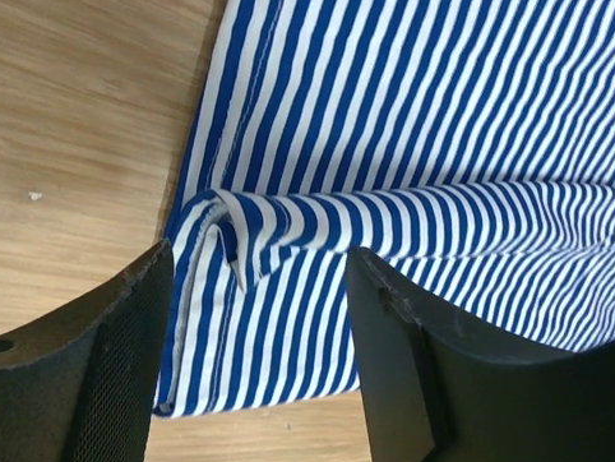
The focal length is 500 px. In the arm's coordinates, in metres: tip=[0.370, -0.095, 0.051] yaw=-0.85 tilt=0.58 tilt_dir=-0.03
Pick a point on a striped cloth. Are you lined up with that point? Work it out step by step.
Striped cloth: pixel (444, 88)
Where the gripper would land: (238, 222)
Error right in the image ≈ 0.096 m
Error up in the image ≈ 0.031 m
Image right, in the arm's axes = (cos(yaw), sin(yaw)) = (cos(-0.85), sin(-0.85)) = (0.660, -0.751)
Image up, in the arm's axes = (-sin(yaw), cos(yaw)) = (0.751, 0.660)
Move = error right × image right + error up × image up = 0.096 × (0.660, -0.751) + 0.031 × (0.751, 0.660) = (0.087, -0.052) m
Target = tip + move = (0.370, -0.095) + (0.087, -0.052) = (0.457, -0.147) m
Length of the move = √(0.087² + (-0.052)²) = 0.101 m
Lined up (within 0.02 m)? 0.101 ≥ 0.02, so no
